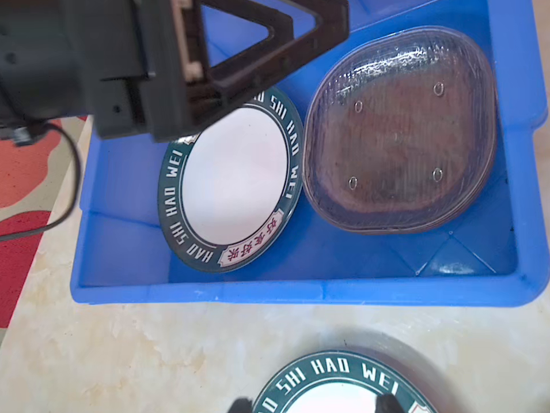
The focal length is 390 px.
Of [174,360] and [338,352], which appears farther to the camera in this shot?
[174,360]

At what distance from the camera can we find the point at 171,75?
0.430ft

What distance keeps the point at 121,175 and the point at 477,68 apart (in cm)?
33.0

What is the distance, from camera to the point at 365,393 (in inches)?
10.83

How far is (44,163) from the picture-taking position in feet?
2.156

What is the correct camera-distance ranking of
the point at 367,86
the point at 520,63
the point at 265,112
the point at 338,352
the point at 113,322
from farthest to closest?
the point at 113,322
the point at 265,112
the point at 367,86
the point at 338,352
the point at 520,63

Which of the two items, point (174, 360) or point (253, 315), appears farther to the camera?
point (174, 360)

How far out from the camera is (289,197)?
33.5cm

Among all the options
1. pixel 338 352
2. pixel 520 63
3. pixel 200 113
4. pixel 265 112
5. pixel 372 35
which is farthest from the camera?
pixel 265 112

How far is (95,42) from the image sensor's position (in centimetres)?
13.1

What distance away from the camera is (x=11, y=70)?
0.488ft

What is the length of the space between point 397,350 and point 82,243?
11.14 inches

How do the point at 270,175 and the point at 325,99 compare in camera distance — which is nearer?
the point at 325,99

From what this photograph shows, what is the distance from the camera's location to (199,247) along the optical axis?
388 millimetres

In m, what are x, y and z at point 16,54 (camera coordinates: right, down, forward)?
(-0.091, -0.051, 0.147)

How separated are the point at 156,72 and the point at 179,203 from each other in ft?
0.963

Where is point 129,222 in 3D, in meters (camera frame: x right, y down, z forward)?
(-0.142, 0.014, 0.400)

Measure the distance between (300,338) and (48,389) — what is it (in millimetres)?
378

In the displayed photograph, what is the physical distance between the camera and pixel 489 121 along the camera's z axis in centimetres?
23.2

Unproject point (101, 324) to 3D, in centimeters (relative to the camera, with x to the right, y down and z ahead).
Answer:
(-20.4, 13.1, 48.8)

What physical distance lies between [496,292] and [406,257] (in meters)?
0.120

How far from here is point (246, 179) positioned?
0.378 metres

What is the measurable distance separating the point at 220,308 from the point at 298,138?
170 millimetres
